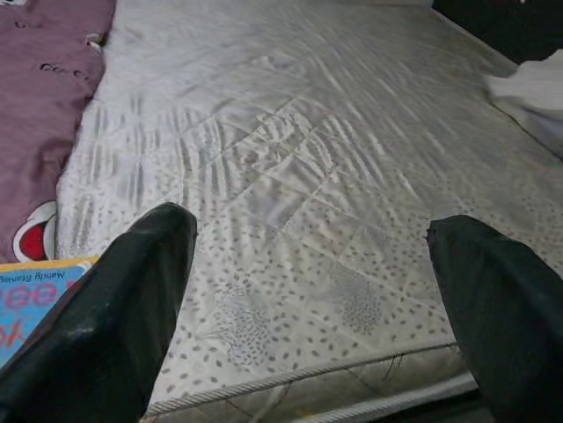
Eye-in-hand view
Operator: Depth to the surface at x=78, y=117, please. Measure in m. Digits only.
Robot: 0.661
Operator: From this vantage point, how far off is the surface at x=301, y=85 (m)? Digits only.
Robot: 0.882
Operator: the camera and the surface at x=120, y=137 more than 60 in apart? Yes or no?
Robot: no
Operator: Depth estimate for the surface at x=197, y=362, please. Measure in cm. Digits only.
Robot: 40.2
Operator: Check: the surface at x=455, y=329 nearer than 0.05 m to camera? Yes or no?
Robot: no
